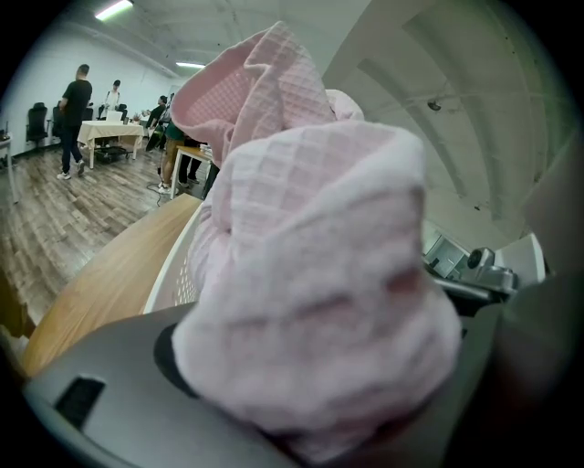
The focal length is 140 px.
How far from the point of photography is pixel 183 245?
0.13 meters

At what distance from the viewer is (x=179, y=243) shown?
116 millimetres

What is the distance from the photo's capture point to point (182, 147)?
4.401 feet

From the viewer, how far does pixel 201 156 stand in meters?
1.32

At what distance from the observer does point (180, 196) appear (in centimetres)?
52.8

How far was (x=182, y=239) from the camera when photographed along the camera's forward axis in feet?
0.41

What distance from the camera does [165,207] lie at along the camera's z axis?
1.394ft

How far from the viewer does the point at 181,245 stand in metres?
0.12

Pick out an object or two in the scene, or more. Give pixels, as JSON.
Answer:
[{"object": "cloth", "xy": [310, 273]}]
